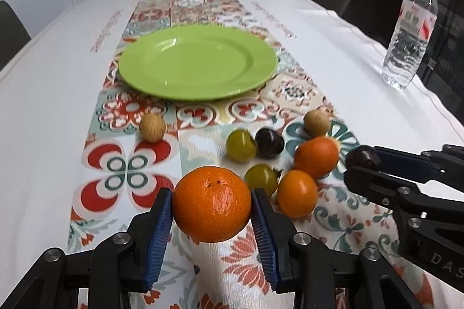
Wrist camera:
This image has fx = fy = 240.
A grasp on the big mandarin at (212, 203) requires a jaw opening of about 1.5 inches.
Of the empty green plate at (199, 61) and the big mandarin at (212, 203), the one sitting further away is the empty green plate.
